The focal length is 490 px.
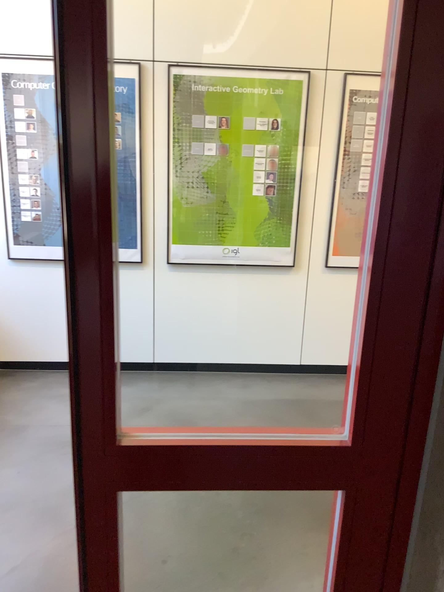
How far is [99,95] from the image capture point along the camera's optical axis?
0.69 metres

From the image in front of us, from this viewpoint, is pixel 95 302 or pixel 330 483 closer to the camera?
pixel 95 302

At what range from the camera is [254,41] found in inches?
124

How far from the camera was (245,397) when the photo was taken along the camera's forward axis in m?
3.38

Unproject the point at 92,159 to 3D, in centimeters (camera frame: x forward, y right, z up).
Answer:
(71, -19, 19)

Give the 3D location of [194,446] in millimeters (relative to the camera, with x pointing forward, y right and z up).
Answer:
(855, -47, -273)

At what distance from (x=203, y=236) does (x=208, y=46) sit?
1215mm

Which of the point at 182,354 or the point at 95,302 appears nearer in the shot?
the point at 95,302

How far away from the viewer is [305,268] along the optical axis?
11.7ft

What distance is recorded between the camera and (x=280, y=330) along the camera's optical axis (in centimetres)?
369

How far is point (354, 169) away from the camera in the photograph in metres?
3.38

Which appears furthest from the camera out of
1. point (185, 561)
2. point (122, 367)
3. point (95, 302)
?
point (122, 367)

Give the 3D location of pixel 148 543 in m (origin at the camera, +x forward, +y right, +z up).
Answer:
(2.05, -0.30, -1.06)

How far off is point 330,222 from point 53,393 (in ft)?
7.35

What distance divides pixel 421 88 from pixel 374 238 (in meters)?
0.22

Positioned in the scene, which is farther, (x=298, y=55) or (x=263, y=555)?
(x=298, y=55)

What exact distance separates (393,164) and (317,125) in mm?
2754

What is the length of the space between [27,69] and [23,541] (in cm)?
268

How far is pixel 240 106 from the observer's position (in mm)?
3242

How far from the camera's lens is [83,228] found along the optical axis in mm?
740

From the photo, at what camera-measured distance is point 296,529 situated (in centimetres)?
217

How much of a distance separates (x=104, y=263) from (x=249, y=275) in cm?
283

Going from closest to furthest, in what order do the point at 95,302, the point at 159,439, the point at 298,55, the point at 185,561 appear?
1. the point at 95,302
2. the point at 159,439
3. the point at 185,561
4. the point at 298,55
